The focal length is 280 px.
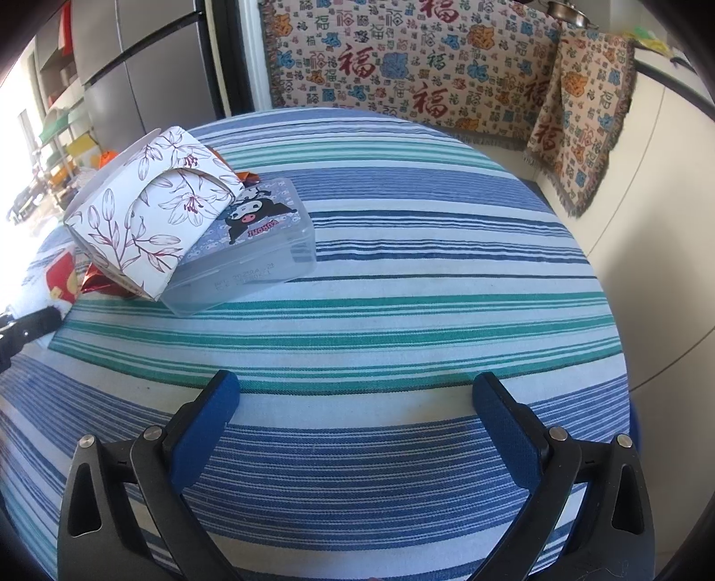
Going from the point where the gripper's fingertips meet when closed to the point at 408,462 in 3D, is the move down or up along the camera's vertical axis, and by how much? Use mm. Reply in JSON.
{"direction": "down", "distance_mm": 25}

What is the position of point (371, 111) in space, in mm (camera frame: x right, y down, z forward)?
(52, -598, 750)

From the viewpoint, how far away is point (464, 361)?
0.358 ft

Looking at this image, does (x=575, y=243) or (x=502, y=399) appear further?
(x=575, y=243)

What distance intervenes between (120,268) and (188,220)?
4.0 centimetres

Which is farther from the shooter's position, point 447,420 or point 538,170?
point 538,170

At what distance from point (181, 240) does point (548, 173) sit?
1045 millimetres

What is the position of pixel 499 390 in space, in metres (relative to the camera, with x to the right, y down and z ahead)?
(0.051, 0.034, 0.083)

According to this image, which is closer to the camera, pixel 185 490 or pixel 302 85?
pixel 185 490

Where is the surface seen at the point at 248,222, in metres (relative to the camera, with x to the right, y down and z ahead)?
(-0.051, -0.034, 0.120)

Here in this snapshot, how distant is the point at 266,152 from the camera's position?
0.229m

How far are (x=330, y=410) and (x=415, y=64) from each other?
910 millimetres

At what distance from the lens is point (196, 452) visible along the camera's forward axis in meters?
0.064

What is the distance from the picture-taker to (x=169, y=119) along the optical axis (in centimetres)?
70.4

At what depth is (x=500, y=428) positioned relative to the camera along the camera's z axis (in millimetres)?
76

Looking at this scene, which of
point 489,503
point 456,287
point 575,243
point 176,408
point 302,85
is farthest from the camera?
point 302,85

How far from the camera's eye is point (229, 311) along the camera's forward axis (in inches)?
4.90

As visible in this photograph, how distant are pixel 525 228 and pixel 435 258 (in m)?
0.084

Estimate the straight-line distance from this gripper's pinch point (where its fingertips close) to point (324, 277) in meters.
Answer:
0.048

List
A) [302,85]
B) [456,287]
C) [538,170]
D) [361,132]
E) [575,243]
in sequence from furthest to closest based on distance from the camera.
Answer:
1. [538,170]
2. [302,85]
3. [361,132]
4. [575,243]
5. [456,287]

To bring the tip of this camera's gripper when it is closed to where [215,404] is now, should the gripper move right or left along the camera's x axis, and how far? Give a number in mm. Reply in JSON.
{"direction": "left", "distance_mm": 50}

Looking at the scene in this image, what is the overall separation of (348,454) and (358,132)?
282 mm

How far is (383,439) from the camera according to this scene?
92mm

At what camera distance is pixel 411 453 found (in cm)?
8.8

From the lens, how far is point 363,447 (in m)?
0.090

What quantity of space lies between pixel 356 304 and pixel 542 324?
0.321ft

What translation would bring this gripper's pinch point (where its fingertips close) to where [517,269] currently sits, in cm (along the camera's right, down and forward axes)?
(9.4, -5.1, 1.1)
